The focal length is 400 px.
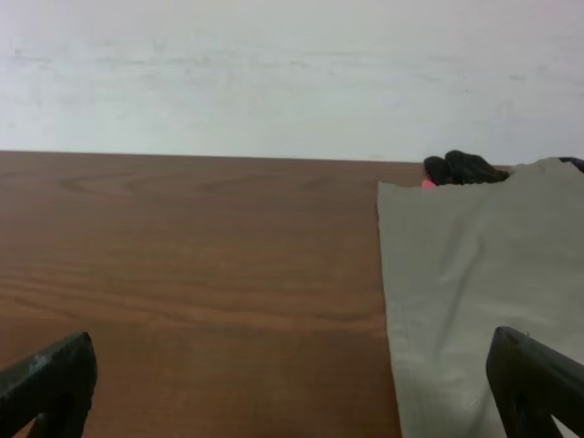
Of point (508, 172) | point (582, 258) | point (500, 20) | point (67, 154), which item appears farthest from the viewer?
point (67, 154)

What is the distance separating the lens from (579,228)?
15.64 inches

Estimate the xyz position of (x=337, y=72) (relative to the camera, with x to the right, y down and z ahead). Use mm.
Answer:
(61, -196, 533)

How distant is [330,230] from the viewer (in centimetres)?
44.0

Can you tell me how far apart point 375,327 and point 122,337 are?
0.653 feet

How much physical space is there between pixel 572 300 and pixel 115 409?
0.351 metres

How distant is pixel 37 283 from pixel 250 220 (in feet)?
0.705

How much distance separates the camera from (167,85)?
55.5 cm

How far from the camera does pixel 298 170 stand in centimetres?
56.4

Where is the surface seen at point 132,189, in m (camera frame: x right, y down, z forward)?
(-0.206, -0.039, 0.516)

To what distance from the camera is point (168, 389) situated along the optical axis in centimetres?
27.1

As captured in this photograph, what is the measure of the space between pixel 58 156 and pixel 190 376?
0.477 metres

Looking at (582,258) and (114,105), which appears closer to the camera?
(582,258)

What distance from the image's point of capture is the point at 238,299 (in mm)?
347

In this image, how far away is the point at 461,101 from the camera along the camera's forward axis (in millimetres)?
546

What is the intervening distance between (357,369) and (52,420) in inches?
9.34

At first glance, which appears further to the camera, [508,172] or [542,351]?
[508,172]

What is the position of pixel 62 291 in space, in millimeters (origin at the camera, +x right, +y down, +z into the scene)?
(-204, 65, 351)

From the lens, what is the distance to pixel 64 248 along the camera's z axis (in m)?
0.405

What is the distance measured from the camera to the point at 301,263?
0.391 m

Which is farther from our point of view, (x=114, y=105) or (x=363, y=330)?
(x=114, y=105)

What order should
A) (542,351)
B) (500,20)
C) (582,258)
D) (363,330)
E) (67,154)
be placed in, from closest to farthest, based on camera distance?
(542,351), (363,330), (582,258), (500,20), (67,154)

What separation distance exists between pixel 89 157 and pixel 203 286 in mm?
362
